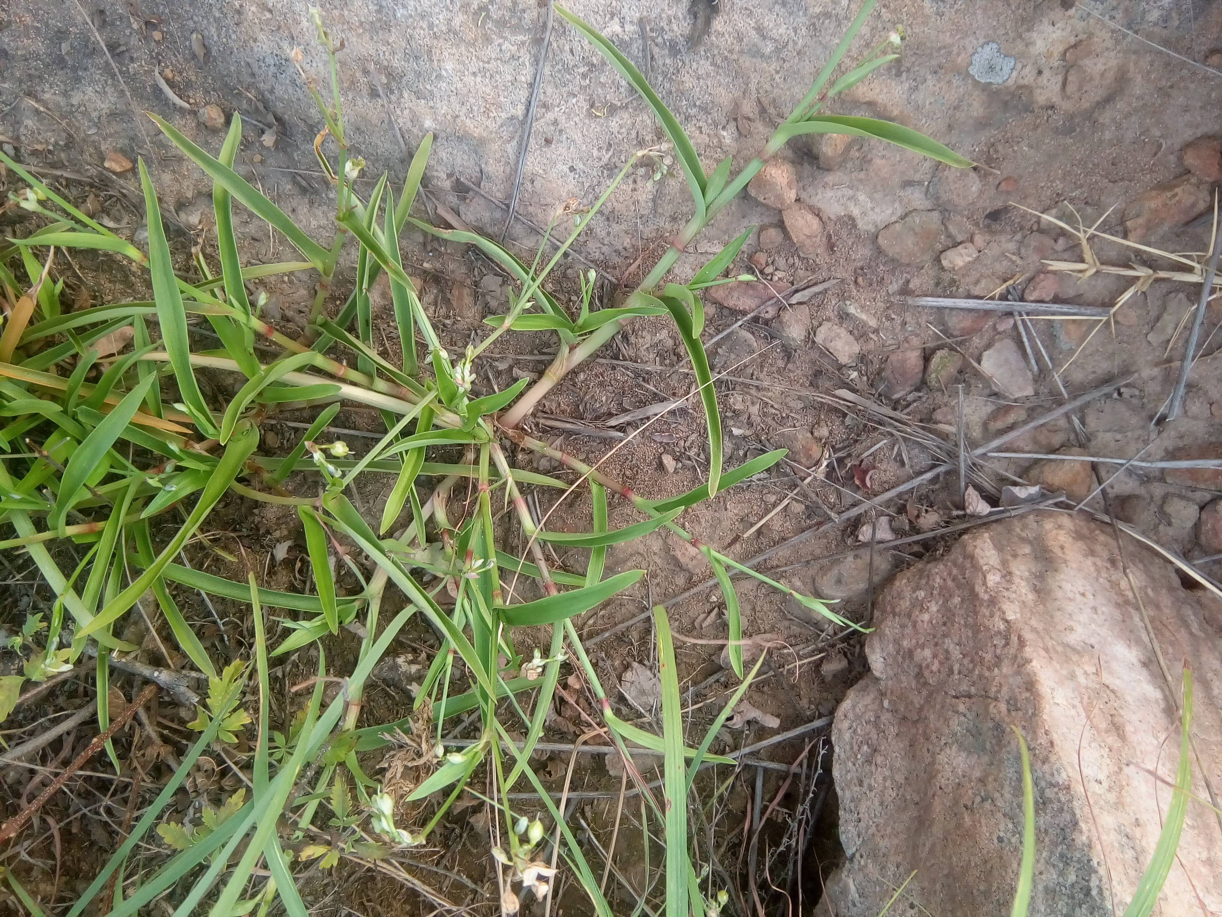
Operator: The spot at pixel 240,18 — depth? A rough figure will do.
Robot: About 24 cm
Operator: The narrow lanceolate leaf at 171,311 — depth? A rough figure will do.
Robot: About 20 cm
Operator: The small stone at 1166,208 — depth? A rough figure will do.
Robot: About 26 cm
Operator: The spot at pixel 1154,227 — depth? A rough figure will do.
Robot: About 26 cm
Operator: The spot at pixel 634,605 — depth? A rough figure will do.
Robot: About 29 cm
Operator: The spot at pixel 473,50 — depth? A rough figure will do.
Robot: About 25 cm
